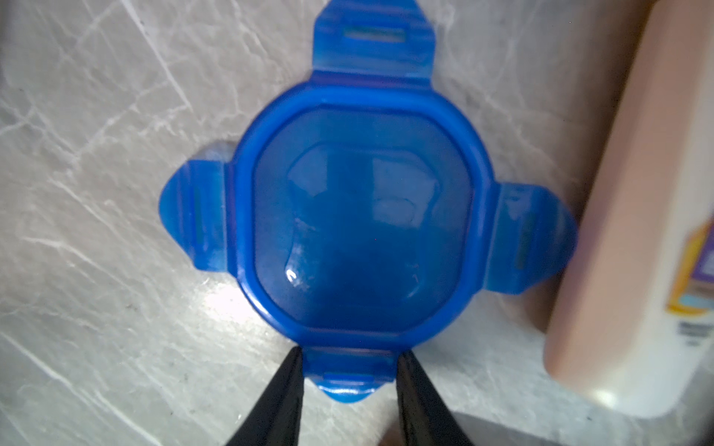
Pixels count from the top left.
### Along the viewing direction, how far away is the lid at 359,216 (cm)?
The picture puts the lid at 359,216 at a depth of 8.2 cm.

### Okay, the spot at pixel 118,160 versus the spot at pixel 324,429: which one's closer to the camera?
In the depth comparison of the spot at pixel 118,160 and the spot at pixel 324,429, the closer one is the spot at pixel 118,160.

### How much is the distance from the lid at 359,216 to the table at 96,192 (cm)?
The distance of the lid at 359,216 from the table at 96,192 is about 9.0 cm.

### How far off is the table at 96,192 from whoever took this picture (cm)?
In this image, the depth of the table at 96,192 is roughly 8.5 cm.

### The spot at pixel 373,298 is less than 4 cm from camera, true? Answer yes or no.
no

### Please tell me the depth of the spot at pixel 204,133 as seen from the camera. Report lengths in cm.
Measured from the camera, the spot at pixel 204,133 is 8.1 cm away.

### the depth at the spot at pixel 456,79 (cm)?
Measured from the camera, the spot at pixel 456,79 is 7.7 cm away.

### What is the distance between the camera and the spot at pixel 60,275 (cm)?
In this image, the depth of the spot at pixel 60,275 is roughly 9.2 cm.

